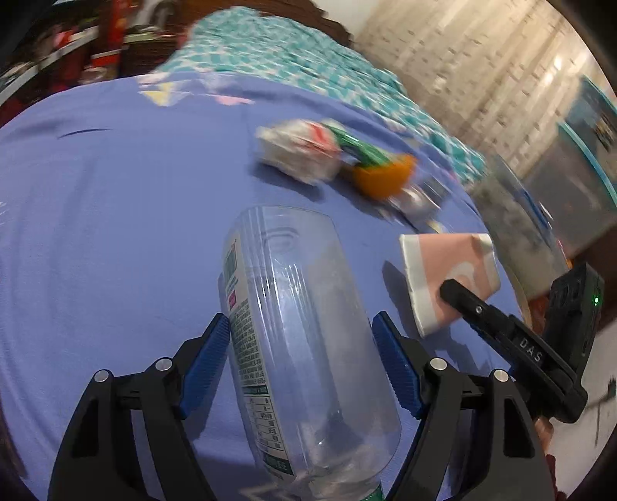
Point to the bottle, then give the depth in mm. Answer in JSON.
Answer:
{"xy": [300, 327], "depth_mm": 94}

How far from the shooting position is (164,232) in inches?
5.98

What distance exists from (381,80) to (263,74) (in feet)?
3.40

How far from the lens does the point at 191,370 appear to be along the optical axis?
70mm

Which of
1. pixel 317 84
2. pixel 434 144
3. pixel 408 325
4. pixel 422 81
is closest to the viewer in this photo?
pixel 408 325

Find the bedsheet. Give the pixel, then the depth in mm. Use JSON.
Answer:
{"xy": [115, 215], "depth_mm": 140}

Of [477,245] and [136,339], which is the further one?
[477,245]

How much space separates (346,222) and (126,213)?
20.4cm

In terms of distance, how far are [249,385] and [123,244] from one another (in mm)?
128

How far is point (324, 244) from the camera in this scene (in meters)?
0.12

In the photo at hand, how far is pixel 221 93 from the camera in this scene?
1.051ft

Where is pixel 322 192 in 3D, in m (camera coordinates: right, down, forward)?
(0.022, -0.073, 0.251)

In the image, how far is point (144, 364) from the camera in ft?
0.34

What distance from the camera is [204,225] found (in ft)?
0.56

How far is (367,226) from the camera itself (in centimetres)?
25.1

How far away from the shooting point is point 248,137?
25.9 centimetres

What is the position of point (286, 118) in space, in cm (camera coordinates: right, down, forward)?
(-2.5, -22.7, 33.5)

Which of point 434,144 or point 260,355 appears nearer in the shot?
point 260,355

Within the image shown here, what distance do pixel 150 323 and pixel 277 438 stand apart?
0.10m
